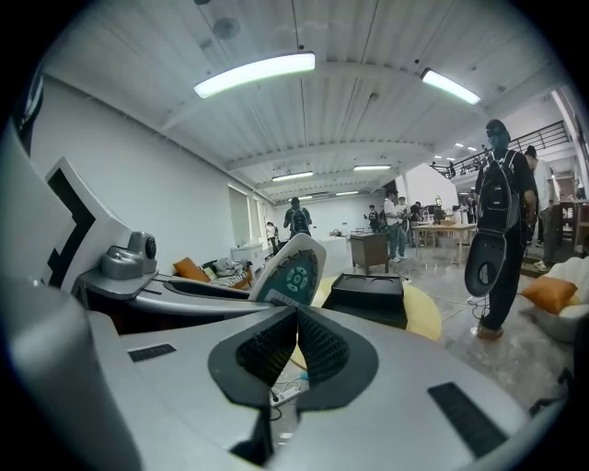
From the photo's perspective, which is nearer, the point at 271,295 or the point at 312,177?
the point at 271,295

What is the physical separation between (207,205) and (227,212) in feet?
2.495

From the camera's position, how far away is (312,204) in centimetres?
508.9

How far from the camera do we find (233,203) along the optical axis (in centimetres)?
372.7

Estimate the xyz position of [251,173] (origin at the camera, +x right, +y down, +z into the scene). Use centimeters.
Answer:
(-137.9, -194.3, 389.2)

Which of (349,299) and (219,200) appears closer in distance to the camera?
(349,299)

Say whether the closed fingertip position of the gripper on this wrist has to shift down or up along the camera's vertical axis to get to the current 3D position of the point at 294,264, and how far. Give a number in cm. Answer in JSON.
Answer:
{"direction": "up", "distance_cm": 2.5}

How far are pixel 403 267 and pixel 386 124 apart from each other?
9.865 feet

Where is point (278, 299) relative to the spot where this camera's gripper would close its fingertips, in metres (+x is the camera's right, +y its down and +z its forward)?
(-0.011, 0.008, 0.022)

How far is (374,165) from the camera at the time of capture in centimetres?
346.5

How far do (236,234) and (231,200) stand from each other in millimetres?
981

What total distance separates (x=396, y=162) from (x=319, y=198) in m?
2.971

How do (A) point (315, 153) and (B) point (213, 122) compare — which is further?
(A) point (315, 153)

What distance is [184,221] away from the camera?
2039 mm

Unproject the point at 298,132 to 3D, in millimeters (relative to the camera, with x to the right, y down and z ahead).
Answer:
(29, -2114, 2428)

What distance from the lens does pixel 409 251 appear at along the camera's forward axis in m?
3.303

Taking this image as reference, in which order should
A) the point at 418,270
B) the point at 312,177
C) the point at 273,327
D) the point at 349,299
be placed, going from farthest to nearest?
the point at 312,177 → the point at 418,270 → the point at 349,299 → the point at 273,327

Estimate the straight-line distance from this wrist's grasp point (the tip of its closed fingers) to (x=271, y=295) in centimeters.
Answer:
2.7

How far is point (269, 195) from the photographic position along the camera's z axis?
514.5 centimetres

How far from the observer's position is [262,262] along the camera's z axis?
393.7cm

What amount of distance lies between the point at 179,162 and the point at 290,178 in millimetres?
3327

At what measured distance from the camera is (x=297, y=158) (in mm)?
3419

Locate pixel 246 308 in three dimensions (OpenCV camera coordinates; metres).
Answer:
(-0.039, 0.054, 0.095)

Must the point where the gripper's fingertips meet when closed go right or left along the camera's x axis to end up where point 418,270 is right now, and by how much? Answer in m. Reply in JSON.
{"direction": "right", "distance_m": 2.336}

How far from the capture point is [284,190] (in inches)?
199.39

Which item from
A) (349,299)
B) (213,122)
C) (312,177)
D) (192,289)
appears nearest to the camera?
(192,289)

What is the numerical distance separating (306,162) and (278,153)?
38.62 inches
